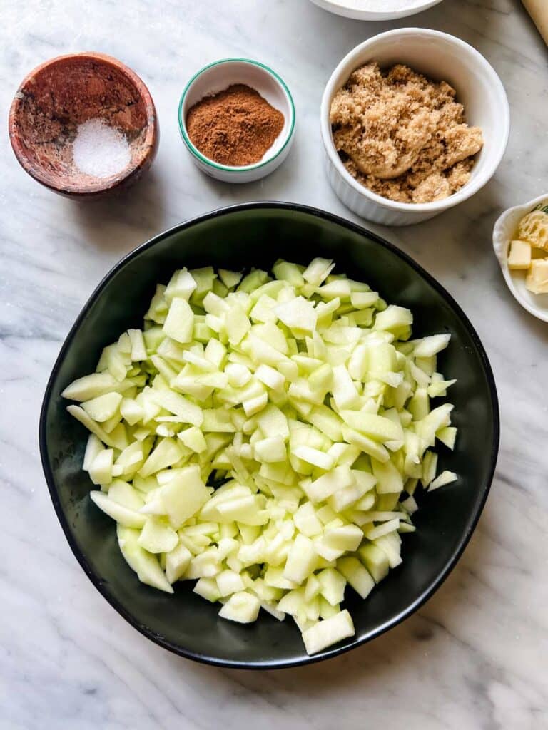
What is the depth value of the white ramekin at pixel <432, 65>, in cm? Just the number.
52.5
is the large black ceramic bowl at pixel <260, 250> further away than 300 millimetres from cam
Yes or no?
yes
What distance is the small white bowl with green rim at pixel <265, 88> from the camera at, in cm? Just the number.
53.9
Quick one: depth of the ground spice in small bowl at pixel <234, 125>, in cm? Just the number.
52.2
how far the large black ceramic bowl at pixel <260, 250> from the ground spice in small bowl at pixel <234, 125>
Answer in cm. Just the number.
6.7
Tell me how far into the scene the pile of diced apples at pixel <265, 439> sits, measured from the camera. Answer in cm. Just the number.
49.0
